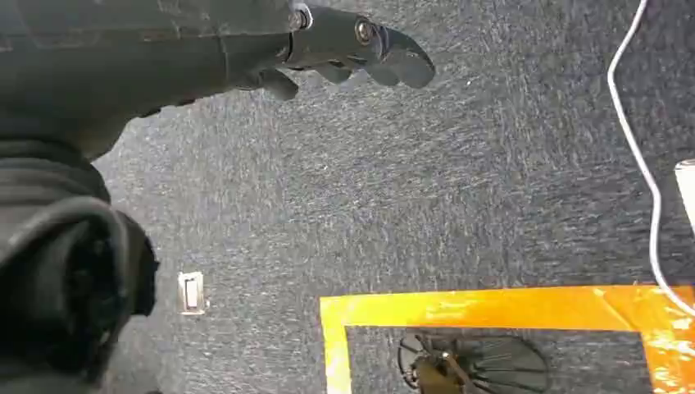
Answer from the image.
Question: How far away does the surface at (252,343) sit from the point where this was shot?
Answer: 87.1 centimetres.

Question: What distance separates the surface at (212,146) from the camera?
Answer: About 100.1 centimetres from the camera.

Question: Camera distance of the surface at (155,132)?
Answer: The camera is 121.4 centimetres from the surface at (155,132).

